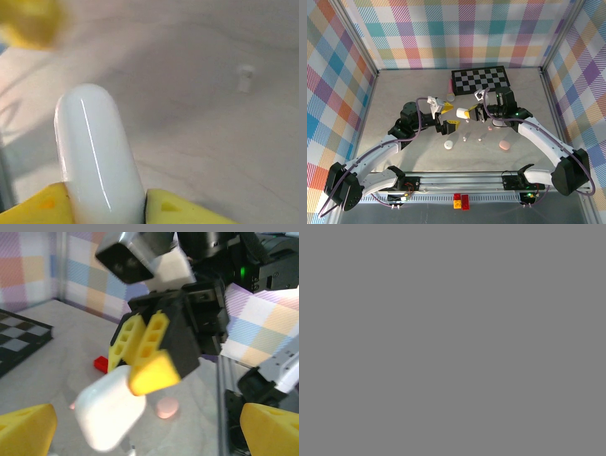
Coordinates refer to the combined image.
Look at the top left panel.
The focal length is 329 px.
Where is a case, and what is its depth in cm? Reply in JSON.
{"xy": [96, 167], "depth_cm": 8.6}
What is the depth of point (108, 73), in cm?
48.1
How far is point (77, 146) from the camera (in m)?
0.09
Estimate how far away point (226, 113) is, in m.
0.35
